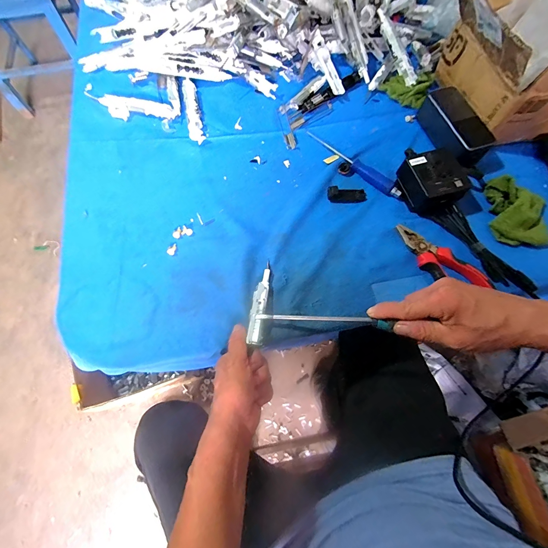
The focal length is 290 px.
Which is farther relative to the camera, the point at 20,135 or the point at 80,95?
the point at 20,135

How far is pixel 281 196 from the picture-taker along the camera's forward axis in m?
0.45

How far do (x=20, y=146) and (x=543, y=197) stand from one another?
70.36 inches

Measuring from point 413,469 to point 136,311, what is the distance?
1.441 ft

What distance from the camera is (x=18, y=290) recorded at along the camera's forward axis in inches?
41.41

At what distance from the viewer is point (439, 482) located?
36.7 centimetres

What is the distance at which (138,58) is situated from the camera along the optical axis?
54.0 cm

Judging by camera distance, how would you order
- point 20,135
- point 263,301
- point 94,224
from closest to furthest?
point 263,301, point 94,224, point 20,135

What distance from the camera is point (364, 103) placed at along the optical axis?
522 millimetres

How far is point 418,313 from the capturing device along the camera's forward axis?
0.30 meters

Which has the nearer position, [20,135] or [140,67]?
[140,67]

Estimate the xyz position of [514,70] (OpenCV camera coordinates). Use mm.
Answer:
(309, -261, 368)

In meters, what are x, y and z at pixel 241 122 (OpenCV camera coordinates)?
(-0.058, -0.268, 0.508)

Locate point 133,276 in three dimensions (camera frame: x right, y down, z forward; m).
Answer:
(-0.201, 0.003, 0.410)

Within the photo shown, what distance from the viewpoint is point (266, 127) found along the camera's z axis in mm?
502

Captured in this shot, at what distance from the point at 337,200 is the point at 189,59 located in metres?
0.38

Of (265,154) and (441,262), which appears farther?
(265,154)

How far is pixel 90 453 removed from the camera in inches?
34.07

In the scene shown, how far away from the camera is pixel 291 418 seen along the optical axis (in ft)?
3.01

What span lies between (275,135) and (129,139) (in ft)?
0.82

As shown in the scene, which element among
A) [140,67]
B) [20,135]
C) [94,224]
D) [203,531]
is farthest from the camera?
[20,135]

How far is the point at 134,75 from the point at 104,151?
0.18 meters

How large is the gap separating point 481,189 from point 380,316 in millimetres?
300
